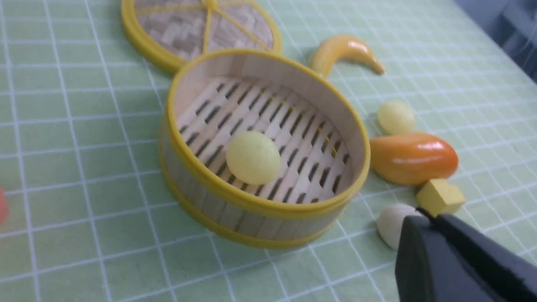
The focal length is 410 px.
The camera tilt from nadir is 45°.
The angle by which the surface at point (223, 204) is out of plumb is 3°.
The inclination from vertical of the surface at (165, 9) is 78°.
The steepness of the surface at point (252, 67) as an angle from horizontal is 86°.
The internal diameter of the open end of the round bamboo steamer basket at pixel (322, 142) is 0.215 m.
